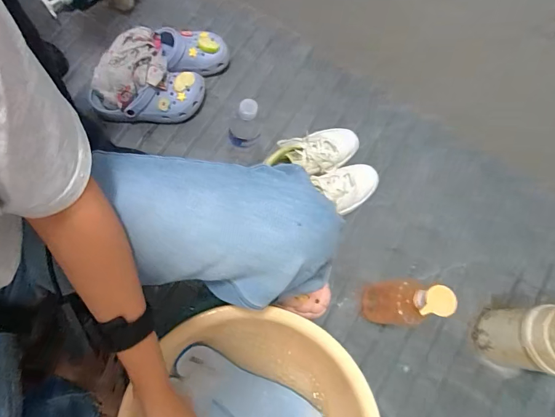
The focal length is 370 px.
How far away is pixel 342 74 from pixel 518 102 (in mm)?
358

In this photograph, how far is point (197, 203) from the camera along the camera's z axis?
1.123 feet

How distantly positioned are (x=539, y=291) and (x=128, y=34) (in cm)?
100.0

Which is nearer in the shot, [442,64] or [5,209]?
[5,209]

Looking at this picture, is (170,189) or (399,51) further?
(399,51)

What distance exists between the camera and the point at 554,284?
862 millimetres

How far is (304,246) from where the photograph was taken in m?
0.342

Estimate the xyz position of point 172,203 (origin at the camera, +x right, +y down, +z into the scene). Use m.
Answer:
(-0.102, -0.005, 0.346)

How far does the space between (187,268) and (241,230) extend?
0.241 ft

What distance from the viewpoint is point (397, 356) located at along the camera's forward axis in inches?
29.16

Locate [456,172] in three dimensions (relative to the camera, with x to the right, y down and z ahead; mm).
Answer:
(385, -80, 896)

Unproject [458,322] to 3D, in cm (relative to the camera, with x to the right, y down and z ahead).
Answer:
(34.7, 22.4, 79.9)

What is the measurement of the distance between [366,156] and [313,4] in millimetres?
367

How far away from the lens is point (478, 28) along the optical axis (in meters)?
0.760

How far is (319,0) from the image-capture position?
33.88 inches

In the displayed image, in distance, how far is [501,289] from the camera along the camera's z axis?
2.753 ft

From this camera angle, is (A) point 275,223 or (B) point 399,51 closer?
(A) point 275,223

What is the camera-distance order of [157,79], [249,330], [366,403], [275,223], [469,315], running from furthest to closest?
[469,315] > [157,79] > [249,330] > [366,403] > [275,223]

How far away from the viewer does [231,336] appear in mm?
541

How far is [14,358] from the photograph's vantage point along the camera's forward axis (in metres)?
0.393

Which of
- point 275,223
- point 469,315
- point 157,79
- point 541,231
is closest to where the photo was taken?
point 275,223

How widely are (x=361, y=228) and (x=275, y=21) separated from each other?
0.539 meters

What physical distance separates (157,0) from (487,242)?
38.38 inches
